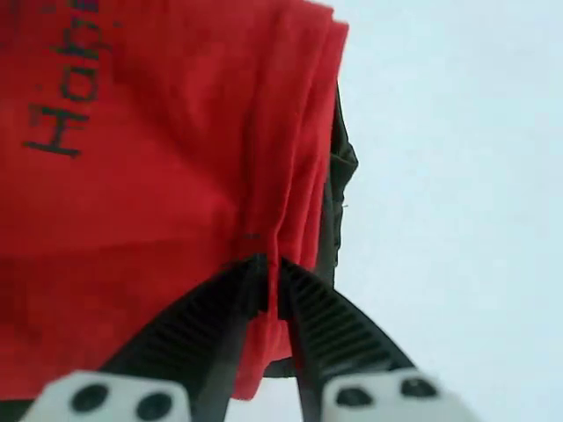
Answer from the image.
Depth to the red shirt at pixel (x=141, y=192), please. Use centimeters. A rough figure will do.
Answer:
13 centimeters
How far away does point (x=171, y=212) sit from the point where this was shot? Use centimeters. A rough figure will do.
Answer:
13 centimeters
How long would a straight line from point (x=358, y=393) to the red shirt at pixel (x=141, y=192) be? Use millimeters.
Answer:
92 millimeters
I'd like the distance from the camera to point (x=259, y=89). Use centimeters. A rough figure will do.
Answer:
13 centimeters
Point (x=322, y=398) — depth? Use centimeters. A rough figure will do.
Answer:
8 centimeters
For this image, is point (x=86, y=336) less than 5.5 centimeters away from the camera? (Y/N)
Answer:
N
